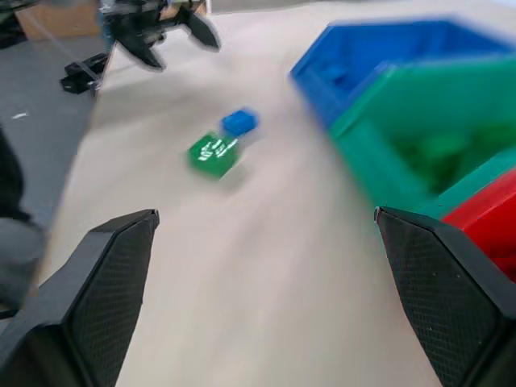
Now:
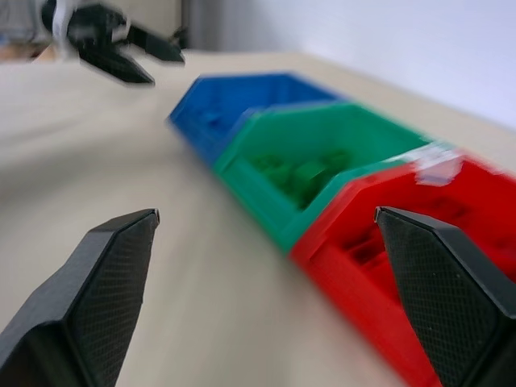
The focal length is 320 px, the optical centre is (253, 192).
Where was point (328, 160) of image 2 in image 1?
[486, 135]
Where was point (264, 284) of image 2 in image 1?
[365, 278]
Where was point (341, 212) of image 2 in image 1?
[492, 211]
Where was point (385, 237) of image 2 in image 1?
on the gripper
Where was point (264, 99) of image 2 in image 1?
[408, 52]
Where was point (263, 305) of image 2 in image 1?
[358, 303]
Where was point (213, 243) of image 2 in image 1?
[314, 219]
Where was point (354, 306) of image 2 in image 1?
hidden
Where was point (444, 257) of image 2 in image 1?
on the gripper
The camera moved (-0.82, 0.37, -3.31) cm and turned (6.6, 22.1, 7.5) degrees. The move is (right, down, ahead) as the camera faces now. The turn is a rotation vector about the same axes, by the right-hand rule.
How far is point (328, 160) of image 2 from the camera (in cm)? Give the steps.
In image 1: (486, 135)
Lens distortion: small
With the camera's turn undone = (486, 135) rotated by (-6.6, -22.1, -7.5) degrees = (326, 162)
Parallax in x = 326 - 328 = -2 px, too small to triangulate
Depth by eye ≈ 35.4 cm
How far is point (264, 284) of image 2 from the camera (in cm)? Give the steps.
In image 1: (365, 278)
Lens distortion: small
With the camera's turn undone = (365, 278) rotated by (-6.6, -22.1, -7.5) degrees = (251, 305)
Parallax in y = 305 - 284 = 21 px
Pixels from centre = 305 - 192 = 113 px
Depth = (focal length × move down - pixels from centre × move ahead) / parallax = (320 × 0.37 - 113 × (-3.31)) / 21 = (118.4 - (-374.03)) / 21 = 492.43 / 21 = 23.4 cm
